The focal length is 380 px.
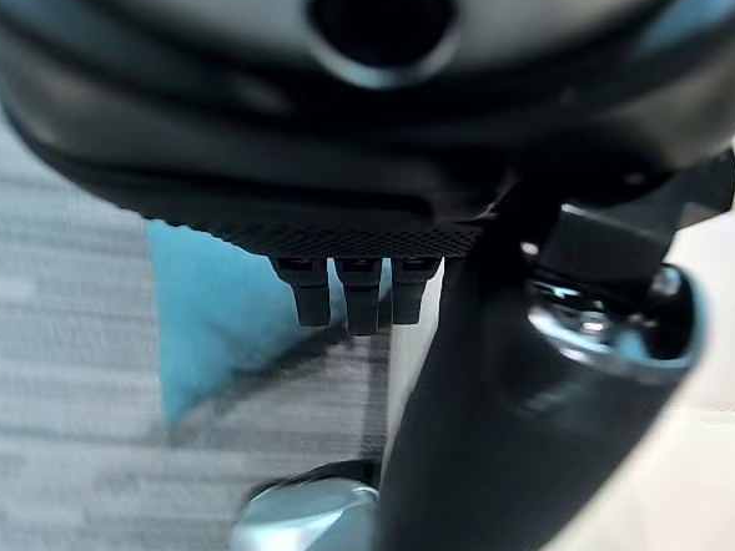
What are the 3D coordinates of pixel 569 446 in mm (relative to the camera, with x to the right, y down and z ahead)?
(32, 27, 57)

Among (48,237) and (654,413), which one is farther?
(48,237)

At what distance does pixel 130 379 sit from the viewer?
1.979 ft

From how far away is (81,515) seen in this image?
567 millimetres

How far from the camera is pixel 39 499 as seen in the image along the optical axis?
57.0 centimetres

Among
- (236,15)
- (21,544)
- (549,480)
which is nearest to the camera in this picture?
(236,15)

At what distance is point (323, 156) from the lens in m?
0.053

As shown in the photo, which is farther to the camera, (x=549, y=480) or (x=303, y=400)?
(x=303, y=400)

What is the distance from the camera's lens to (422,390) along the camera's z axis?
0.079m

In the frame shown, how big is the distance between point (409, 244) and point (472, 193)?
0.026 metres

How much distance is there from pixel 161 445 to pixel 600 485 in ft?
2.202

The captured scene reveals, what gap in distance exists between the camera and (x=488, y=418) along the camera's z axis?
0.204ft

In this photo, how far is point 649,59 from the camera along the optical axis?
0.041m

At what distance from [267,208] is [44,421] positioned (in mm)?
744

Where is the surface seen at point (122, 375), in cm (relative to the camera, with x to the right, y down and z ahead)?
(-37.2, 15.5, 60.5)

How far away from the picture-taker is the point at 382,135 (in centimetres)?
5.0

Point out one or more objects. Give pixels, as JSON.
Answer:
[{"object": "floor cushion", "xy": [220, 319]}]
